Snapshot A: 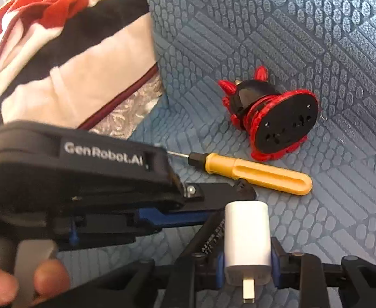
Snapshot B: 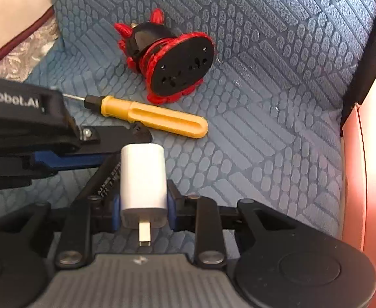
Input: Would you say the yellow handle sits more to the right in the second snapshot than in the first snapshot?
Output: No
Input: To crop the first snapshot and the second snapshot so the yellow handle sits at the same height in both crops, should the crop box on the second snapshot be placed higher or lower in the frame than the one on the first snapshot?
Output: Higher
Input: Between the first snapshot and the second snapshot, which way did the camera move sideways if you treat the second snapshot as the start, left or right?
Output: Left
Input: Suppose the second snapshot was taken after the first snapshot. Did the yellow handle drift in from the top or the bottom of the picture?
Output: The bottom
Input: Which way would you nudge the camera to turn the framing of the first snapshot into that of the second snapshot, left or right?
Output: Right
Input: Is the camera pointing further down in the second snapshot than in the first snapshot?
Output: Yes
